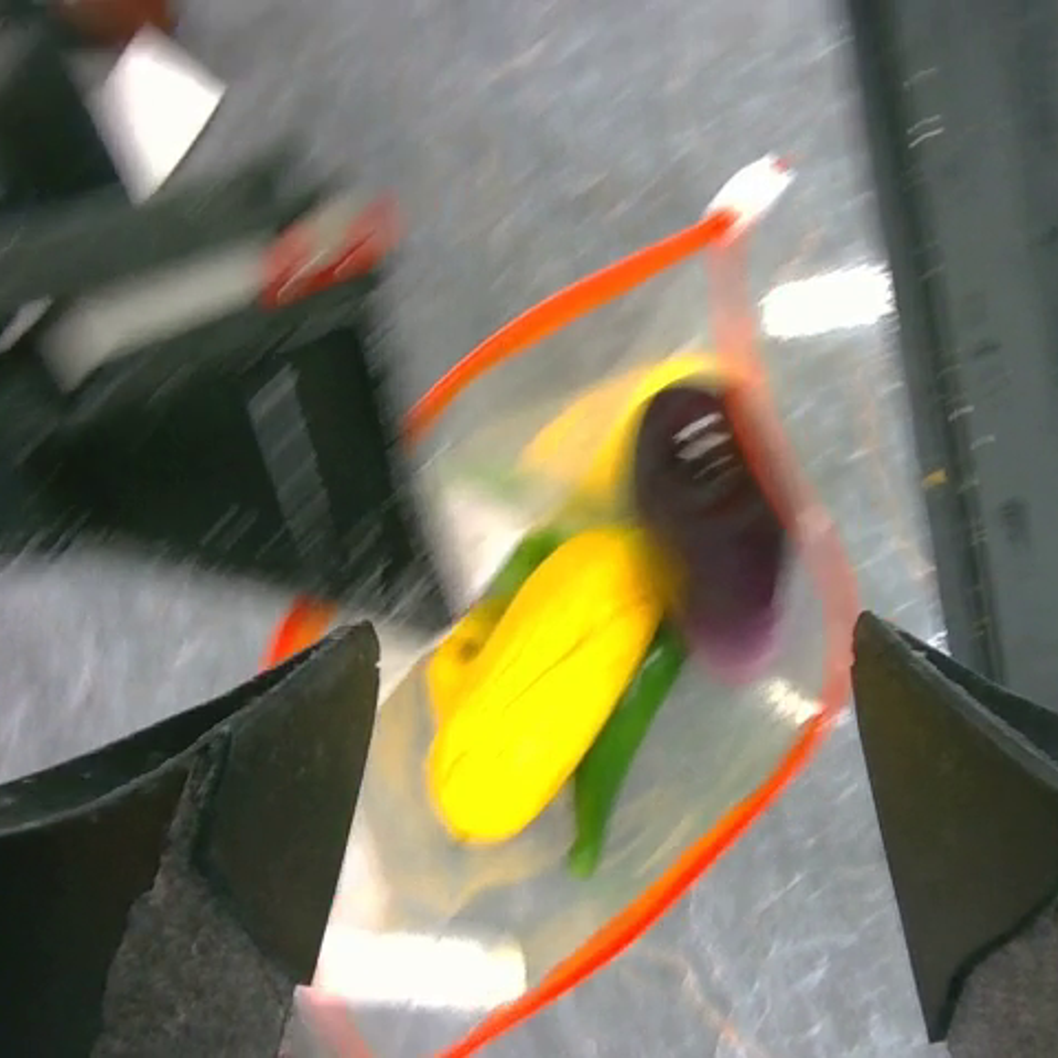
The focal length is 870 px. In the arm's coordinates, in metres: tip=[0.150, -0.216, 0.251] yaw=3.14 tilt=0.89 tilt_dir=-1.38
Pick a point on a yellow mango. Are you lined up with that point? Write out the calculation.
Yellow mango: at (554, 666)
Spot straight below the gripper: (702, 593)
Error right in the image ~ -0.061 m
Error up in the image ~ -0.031 m
Image right, in the arm's axes = (cos(yaw), sin(yaw)) = (cos(3.14), sin(3.14)) = (-1.000, 0.002)
Image up, in the arm's axes = (-sin(yaw), cos(yaw)) = (-0.002, -1.000)
Move = error right * image right + error up * image up = -0.061 * (-1.000, 0.002) + (-0.031) * (-0.002, -1.000) = (0.061, 0.031) m
New position = tip + move = (0.150, -0.216) + (0.061, 0.031) = (0.211, -0.185) m
Length of the move = sqrt(0.061**2 + 0.031**2) = 0.068 m
Lined up (within 0.02 m)? 0.068 >= 0.02, so no
